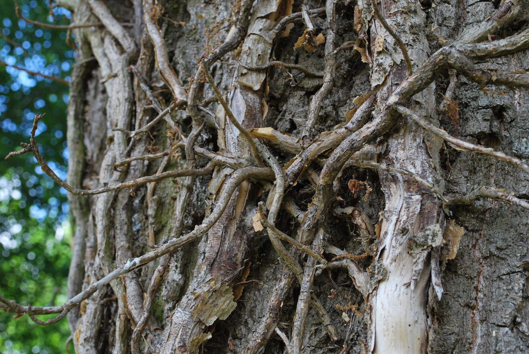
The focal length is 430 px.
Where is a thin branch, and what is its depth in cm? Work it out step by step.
Pixel: (107, 188)
Edges: (5, 158), (208, 174)
Apparent size = sqrt((208 - 5)**2 + (174 - 158)**2) = 204 px
Physical size ~ 21.2 cm
Depth = focal length * physical size / apparent size = 430 * 21.2 / 204 = 44.7 cm
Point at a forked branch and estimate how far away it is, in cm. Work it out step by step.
Pixel: (231, 115)
Edges: (201, 61), (263, 166)
Apparent size = sqrt((263 - 201)**2 + (166 - 61)**2) = 122 px
Physical size ~ 12.4 cm
Depth = focal length * physical size / apparent size = 430 * 12.4 / 122 = 43.7 cm
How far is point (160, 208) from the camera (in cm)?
57.0
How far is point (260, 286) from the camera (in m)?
0.48
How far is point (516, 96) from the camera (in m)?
0.43
